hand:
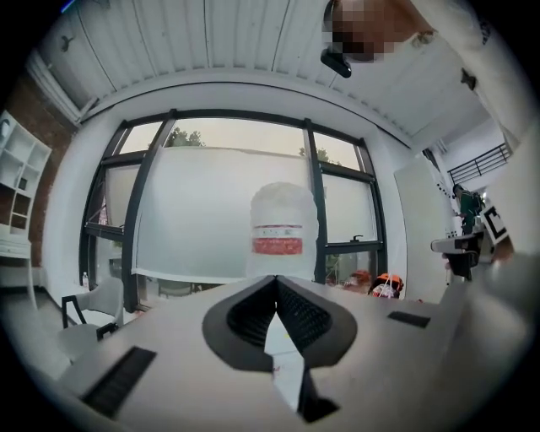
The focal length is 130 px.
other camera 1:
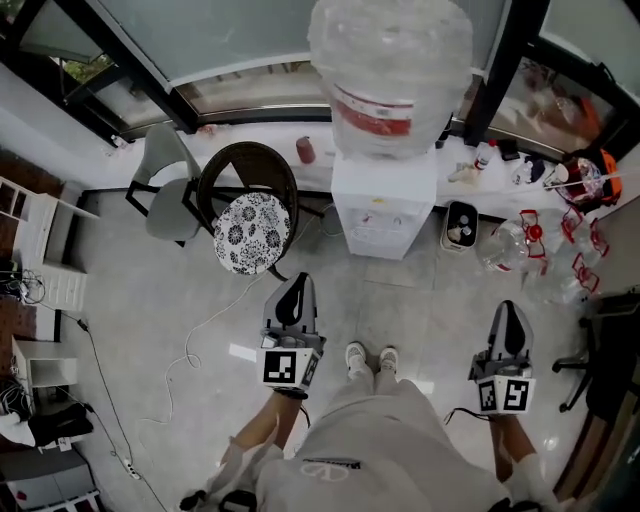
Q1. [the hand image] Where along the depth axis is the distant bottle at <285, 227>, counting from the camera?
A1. ~41.9 centimetres

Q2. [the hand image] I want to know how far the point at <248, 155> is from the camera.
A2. ~115.8 centimetres

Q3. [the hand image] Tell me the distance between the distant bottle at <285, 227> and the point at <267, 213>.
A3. ~7.8 centimetres

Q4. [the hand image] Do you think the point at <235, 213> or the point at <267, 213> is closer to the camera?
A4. The point at <267, 213>

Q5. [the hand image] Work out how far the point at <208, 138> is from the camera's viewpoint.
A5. ~115.4 centimetres

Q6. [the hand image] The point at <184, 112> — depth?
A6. ~112.3 centimetres

